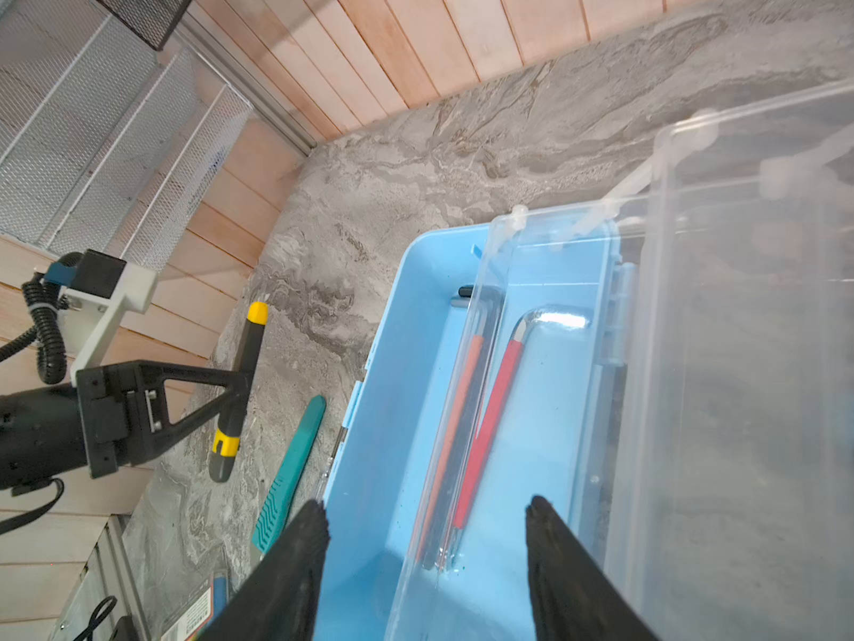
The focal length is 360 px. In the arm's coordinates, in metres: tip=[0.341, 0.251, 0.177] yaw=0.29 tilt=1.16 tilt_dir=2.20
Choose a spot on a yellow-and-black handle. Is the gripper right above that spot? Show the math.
Yellow-and-black handle: pixel (231, 419)
Going straight down, the gripper lands at: (583, 539)
Offset right in the image: about -0.230 m
Offset up in the image: about 0.084 m
Image right, in the arm's axes = (cos(yaw), sin(yaw)) = (cos(0.29), sin(0.29)) = (0.958, 0.286)
Image up, in the arm's axes = (-sin(yaw), cos(yaw)) = (-0.286, 0.958)
Move = offset right * image right + offset up * image up = -0.230 * (0.958, 0.286) + 0.084 * (-0.286, 0.958) = (-0.244, 0.015) m
New position = tip + move = (0.341, 0.251) + (-0.244, 0.015) = (0.097, 0.266) m
Length of the move = sqrt((-0.244)^2 + 0.015^2) = 0.244 m
Lined up (within 0.02 m)? 0.244 >= 0.02, so no
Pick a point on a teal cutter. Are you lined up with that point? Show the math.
Teal cutter: pixel (274, 513)
Going straight down, the gripper lands at: (583, 539)
Offset right in the image: about -0.280 m
Offset up in the image: about 0.030 m
Image right, in the arm's axes = (cos(yaw), sin(yaw)) = (cos(0.29), sin(0.29)) = (0.958, 0.286)
Image up, in the arm's axes = (-sin(yaw), cos(yaw)) = (-0.286, 0.958)
Move = offset right * image right + offset up * image up = -0.280 * (0.958, 0.286) + 0.030 * (-0.286, 0.958) = (-0.277, -0.051) m
New position = tip + move = (0.341, 0.251) + (-0.277, -0.051) = (0.064, 0.200) m
Length of the move = sqrt((-0.277)^2 + (-0.051)^2) = 0.282 m
Lined up (within 0.02 m)? 0.282 >= 0.02, so no
